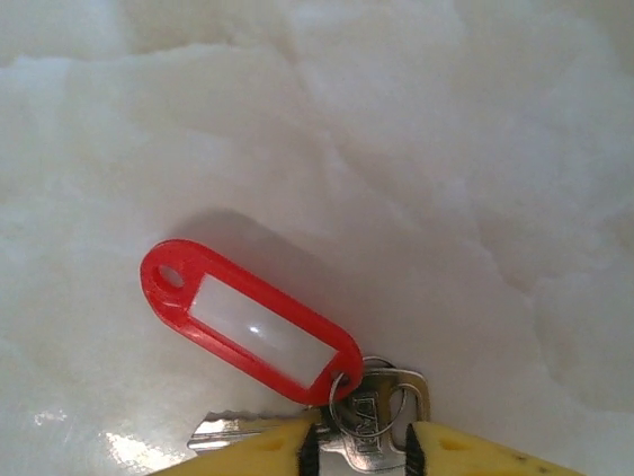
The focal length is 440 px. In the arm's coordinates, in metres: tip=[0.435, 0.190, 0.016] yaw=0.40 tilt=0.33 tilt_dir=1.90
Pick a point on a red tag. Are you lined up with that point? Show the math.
Red tag: at (231, 313)
Spot straight below the gripper: (362, 431)
Gap right in the image ≈ -0.028 m
Gap up in the image ≈ 0.027 m
Image right, in the arm's axes = (cos(yaw), sin(yaw)) = (cos(0.40), sin(0.40)) = (0.921, 0.389)
Image up, in the arm's axes = (-sin(yaw), cos(yaw)) = (-0.389, 0.921)
Move = gap right · image right + gap up · image up = -0.028 · (0.921, 0.389) + 0.027 · (-0.389, 0.921) = (-0.036, 0.014) m
Target = tip + move = (0.435, 0.190) + (-0.036, 0.014) = (0.399, 0.204) m
Length of the move = √((-0.036)² + 0.014²) = 0.039 m
Lined up (within 0.02 m)? 0.039 ≥ 0.02, so no
